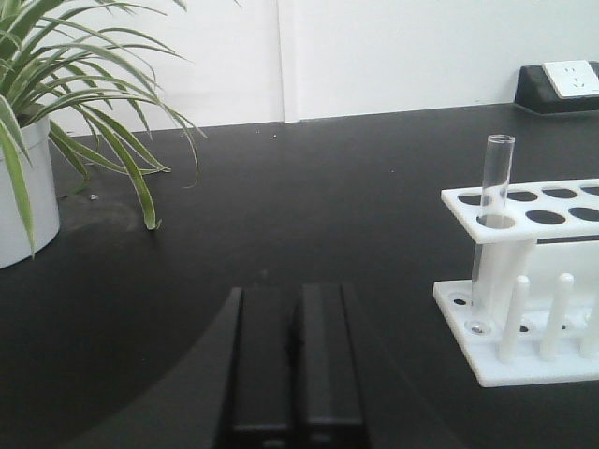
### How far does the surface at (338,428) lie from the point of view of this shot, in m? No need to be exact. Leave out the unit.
0.07

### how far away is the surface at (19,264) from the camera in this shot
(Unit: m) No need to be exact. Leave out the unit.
0.46

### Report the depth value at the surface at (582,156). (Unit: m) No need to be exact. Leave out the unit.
0.64

